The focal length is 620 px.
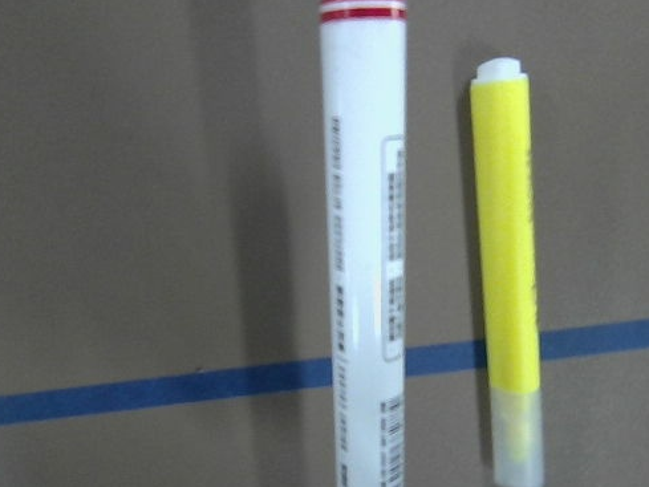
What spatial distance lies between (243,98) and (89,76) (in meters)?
0.044

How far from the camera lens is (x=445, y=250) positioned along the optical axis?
19.1 cm

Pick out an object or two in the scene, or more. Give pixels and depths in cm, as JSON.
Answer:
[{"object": "red pen", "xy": [362, 272], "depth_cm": 11.2}, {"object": "yellow pen", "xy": [510, 260], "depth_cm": 18.0}]

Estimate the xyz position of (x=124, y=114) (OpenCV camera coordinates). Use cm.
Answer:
(-5.8, -3.7, 17.9)

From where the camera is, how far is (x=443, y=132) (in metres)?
0.183

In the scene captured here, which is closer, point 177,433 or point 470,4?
point 470,4

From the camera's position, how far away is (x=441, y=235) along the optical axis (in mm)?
190

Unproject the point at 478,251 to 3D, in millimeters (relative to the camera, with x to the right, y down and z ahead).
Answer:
(48, 3, 191)

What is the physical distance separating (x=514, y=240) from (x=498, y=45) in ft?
0.184

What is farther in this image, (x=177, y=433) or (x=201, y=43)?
(x=177, y=433)

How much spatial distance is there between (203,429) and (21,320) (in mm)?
67

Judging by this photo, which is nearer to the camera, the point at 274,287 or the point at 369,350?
the point at 369,350

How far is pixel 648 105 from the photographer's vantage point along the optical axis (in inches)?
7.10

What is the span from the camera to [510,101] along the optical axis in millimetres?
170

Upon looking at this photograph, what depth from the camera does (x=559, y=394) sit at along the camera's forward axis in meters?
0.202

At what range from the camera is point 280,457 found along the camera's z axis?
20.3 cm

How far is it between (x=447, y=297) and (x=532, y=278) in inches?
1.04

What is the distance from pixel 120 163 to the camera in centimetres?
18.2
